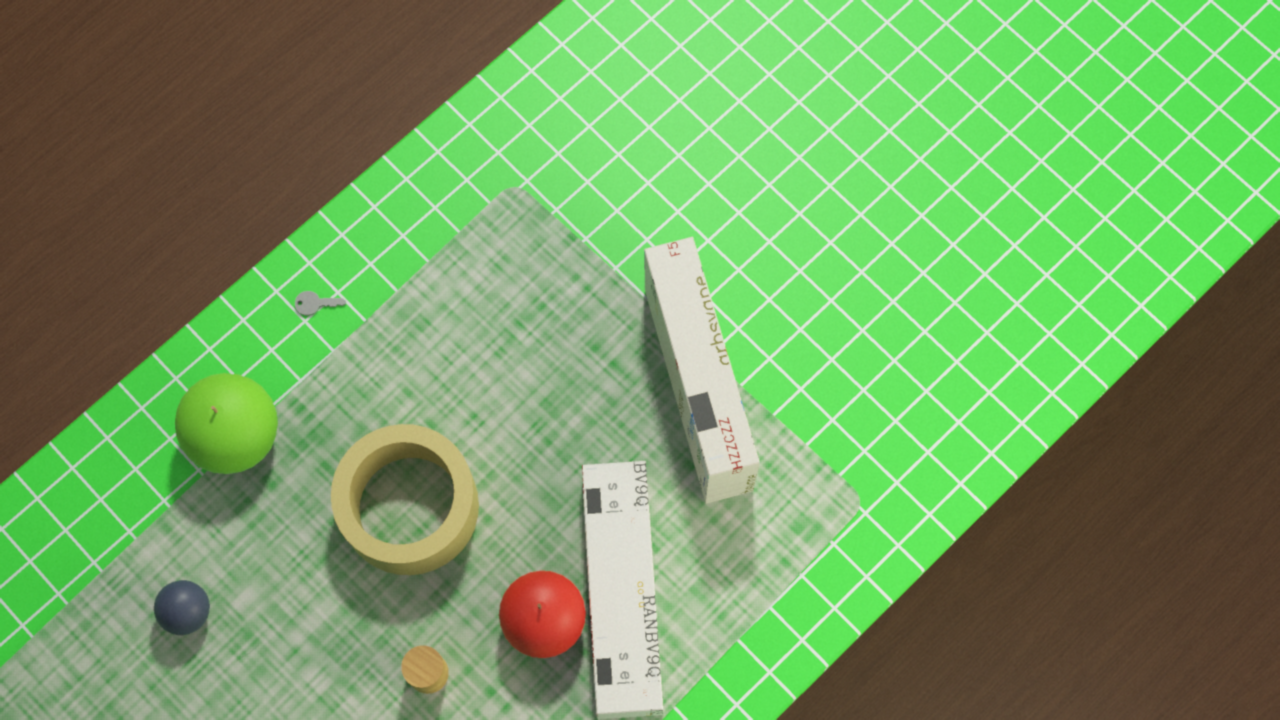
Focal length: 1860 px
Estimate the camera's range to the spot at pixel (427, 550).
By my estimate, the spot at pixel (427, 550) is 1.33 m from the camera.

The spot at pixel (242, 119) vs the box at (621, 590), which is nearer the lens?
From the camera's viewpoint, the closer of the spot at pixel (242, 119) and the box at (621, 590) is the box at (621, 590).

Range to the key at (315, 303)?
The estimated depth of the key at (315, 303) from the camera is 1.44 m.

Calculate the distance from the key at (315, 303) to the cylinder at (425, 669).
The actual distance between the key at (315, 303) and the cylinder at (425, 669) is close to 0.30 m.

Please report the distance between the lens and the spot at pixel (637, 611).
The distance between the lens and the spot at pixel (637, 611) is 1.33 m.

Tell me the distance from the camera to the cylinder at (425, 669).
The camera is separated from the cylinder at (425, 669) by 1.32 m.

